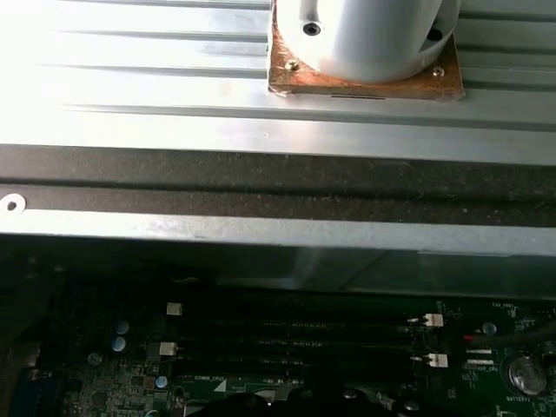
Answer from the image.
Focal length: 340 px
What's the distance from my viewpoint to point [327, 360] (cm)? Roughly is fine. -> Roughly 19 cm
What's the distance from my viewpoint to point [339, 228] (cm)? Roughly is fine. -> Roughly 7 cm
What's the distance from my viewpoint to point [413, 91] (cm)? Roughly is fine. -> Roughly 27 cm
What's the distance from my viewpoint to point [360, 53] (cm)? Roughly is fine. -> Roughly 25 cm
